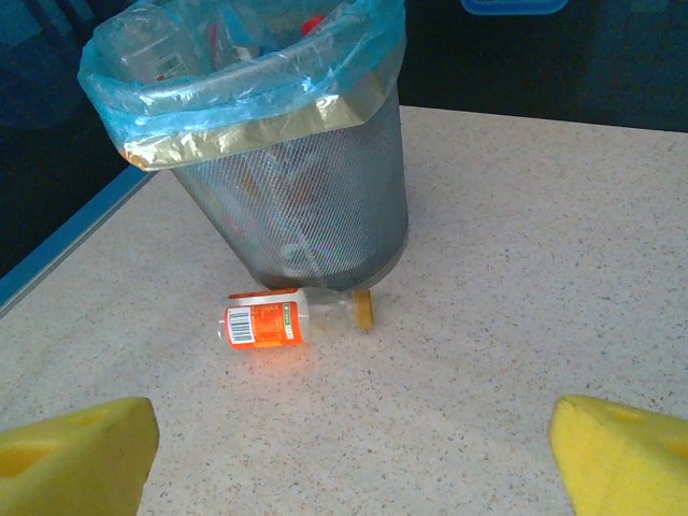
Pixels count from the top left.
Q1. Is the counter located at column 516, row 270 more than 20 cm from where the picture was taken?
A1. yes

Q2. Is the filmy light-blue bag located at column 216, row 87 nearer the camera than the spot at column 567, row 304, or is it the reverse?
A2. the filmy light-blue bag located at column 216, row 87

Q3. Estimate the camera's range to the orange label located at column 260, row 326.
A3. 41.7 cm

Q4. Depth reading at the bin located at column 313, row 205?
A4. 36.3 cm

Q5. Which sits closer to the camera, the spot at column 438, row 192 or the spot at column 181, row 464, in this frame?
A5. the spot at column 181, row 464

